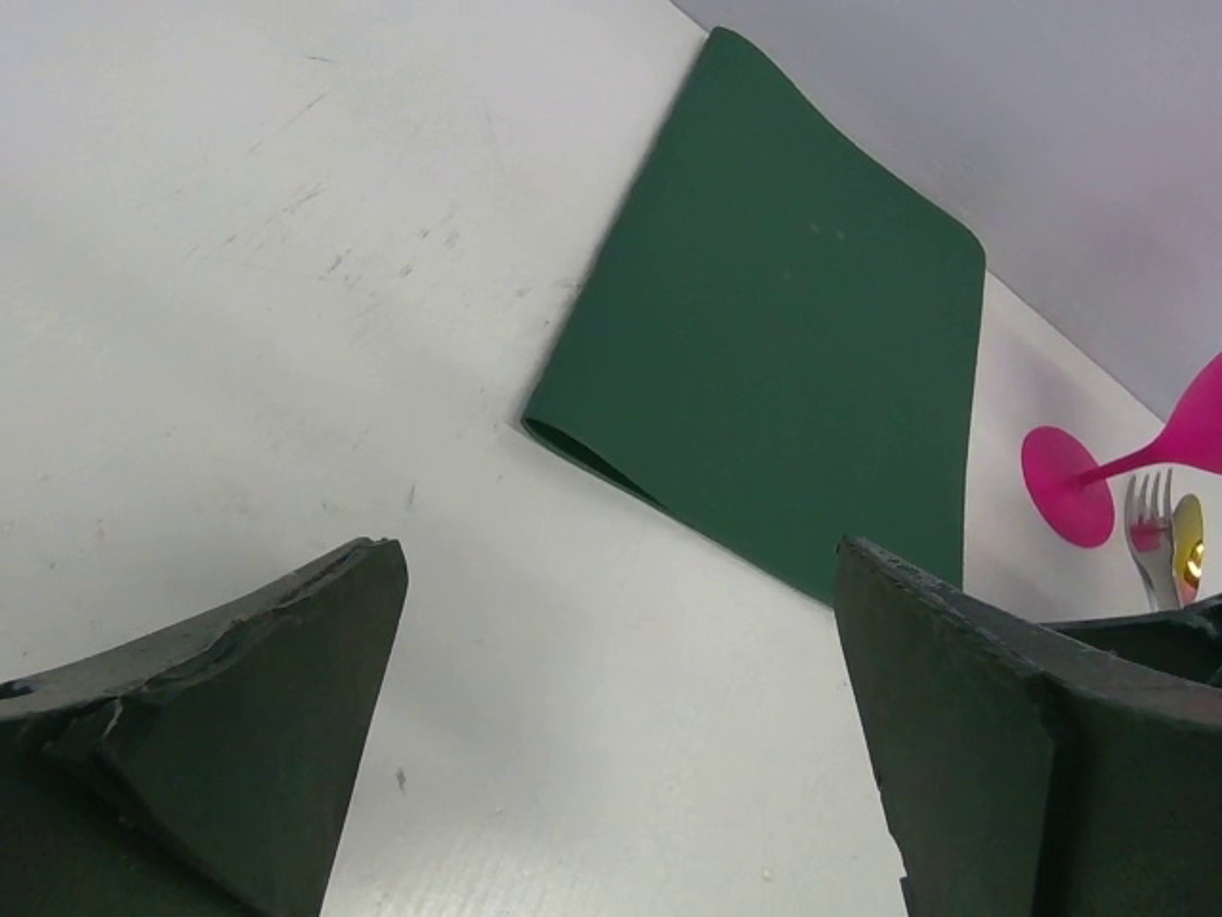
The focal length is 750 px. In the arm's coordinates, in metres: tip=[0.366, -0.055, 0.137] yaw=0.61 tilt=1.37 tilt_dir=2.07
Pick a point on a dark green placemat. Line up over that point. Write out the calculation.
Dark green placemat: at (760, 367)
Where the gripper would land: (448, 663)
Error right in the image ≈ 0.130 m
Error up in the image ≈ 0.148 m
Image right, in the arm's axes = (cos(yaw), sin(yaw)) = (cos(0.61), sin(0.61)) = (0.820, 0.573)
Image up, in the arm's axes = (-sin(yaw), cos(yaw)) = (-0.573, 0.820)
Move = error right · image right + error up · image up = 0.130 · (0.820, 0.573) + 0.148 · (-0.573, 0.820) = (0.022, 0.196) m
Target = tip + move = (0.366, -0.055) + (0.022, 0.196) = (0.388, 0.141) m
Length of the move = √(0.022² + 0.196²) = 0.197 m
Lined up before moving (within 0.02 m)? 0.197 ≥ 0.02, so no
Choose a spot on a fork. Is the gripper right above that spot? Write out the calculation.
Fork: at (1148, 514)
Where the gripper would land: (448, 663)
Error right in the image ≈ 0.406 m
Error up in the image ≈ 0.123 m
Image right, in the arm's axes = (cos(yaw), sin(yaw)) = (cos(0.61), sin(0.61)) = (0.820, 0.573)
Image up, in the arm's axes = (-sin(yaw), cos(yaw)) = (-0.573, 0.820)
Move = error right · image right + error up · image up = 0.406 · (0.820, 0.573) + 0.123 · (-0.573, 0.820) = (0.262, 0.333) m
Target = tip + move = (0.366, -0.055) + (0.262, 0.333) = (0.628, 0.278) m
Length of the move = √(0.262² + 0.333²) = 0.424 m
Lined up (within 0.02 m)? 0.424 ≥ 0.02, so no
